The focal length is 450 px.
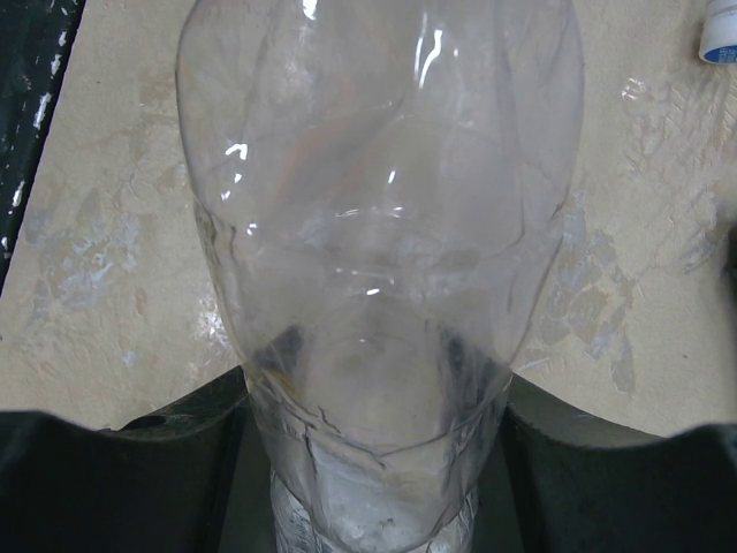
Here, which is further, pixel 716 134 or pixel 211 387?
pixel 716 134

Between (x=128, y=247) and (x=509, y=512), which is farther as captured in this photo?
(x=128, y=247)

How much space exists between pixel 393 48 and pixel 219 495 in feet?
0.737

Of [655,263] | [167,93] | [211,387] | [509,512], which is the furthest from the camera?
[655,263]

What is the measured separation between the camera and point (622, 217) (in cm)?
24.3

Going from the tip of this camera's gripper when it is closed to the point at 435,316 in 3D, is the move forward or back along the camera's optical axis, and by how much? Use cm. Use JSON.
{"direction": "forward", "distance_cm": 9.4}

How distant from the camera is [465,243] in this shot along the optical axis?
24.0cm

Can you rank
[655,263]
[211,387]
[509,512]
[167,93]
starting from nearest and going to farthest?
[509,512] < [211,387] < [167,93] < [655,263]

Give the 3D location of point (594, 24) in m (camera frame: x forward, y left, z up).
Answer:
(0.234, -0.113, 0.135)

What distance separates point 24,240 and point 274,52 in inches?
6.28

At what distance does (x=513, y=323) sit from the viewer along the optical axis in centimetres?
24.6

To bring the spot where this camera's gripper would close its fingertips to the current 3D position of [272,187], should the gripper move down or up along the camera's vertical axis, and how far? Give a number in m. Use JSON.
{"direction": "up", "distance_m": 0.068}

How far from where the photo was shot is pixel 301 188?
0.235 m

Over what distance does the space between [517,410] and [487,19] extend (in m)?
0.220

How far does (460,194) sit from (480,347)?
0.084 metres

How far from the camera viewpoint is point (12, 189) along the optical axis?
0.733 feet

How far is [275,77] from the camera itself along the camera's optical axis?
0.228m

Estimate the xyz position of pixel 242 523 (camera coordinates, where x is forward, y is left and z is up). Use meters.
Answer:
(0.076, 0.023, -0.040)

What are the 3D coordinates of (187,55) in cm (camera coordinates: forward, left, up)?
(22.4, 9.5, 11.4)

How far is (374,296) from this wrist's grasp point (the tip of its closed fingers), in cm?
9.1

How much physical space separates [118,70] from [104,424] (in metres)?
0.183

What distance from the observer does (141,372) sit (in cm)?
23.8

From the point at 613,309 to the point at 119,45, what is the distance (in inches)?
11.48

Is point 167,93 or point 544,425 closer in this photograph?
point 544,425

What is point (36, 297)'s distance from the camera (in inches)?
9.13

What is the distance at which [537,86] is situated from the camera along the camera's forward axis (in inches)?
9.25

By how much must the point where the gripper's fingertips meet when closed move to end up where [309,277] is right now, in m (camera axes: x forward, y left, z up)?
(0.088, 0.034, 0.021)
